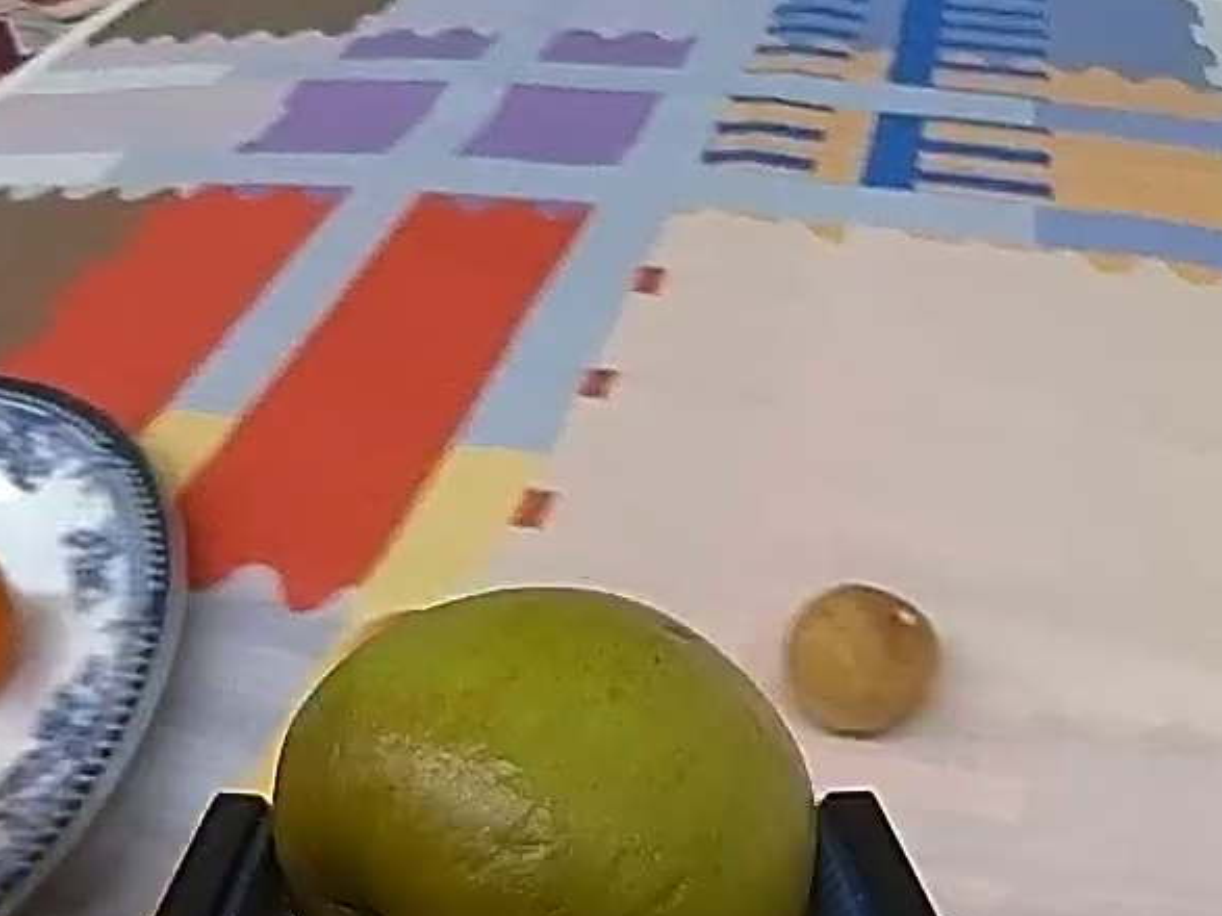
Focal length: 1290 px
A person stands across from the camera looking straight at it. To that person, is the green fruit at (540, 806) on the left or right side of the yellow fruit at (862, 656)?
right

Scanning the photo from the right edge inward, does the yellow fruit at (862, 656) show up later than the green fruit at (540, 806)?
no

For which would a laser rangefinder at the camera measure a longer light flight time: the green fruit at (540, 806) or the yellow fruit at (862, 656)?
the yellow fruit

